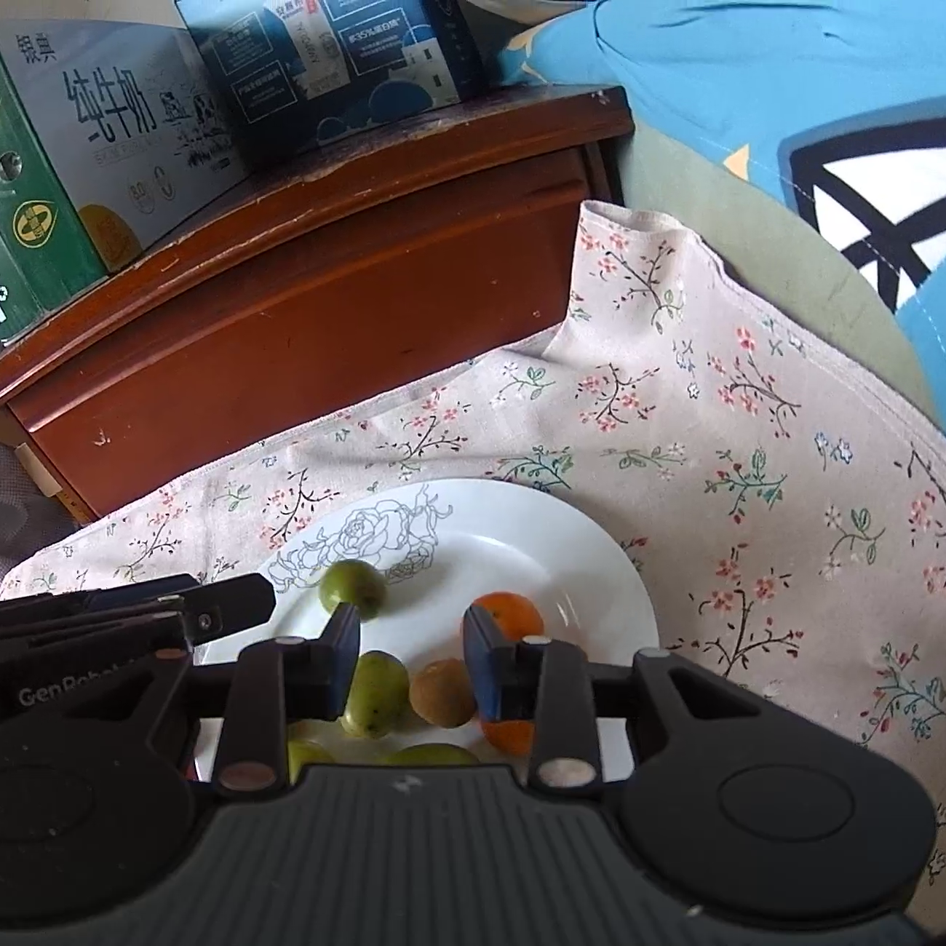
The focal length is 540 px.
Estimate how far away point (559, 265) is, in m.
0.314
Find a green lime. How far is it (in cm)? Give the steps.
Position in the image: (352, 586)
Opposite edges: (318, 581), (388, 595)
Span in the image = √((388 - 318)² + (595 - 581)²) = 71 px
Physical span ≈ 3.3 cm
Depth = focal length · physical span / span in the image = 540 · 3.3 / 71 = 25.1 cm
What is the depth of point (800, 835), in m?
0.038
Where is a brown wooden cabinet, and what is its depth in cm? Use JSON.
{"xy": [297, 290], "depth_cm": 30.8}
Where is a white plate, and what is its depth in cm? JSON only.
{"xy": [523, 525], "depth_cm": 25.1}
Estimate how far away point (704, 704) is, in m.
0.071
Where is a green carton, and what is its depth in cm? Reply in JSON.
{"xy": [43, 168], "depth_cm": 21.9}
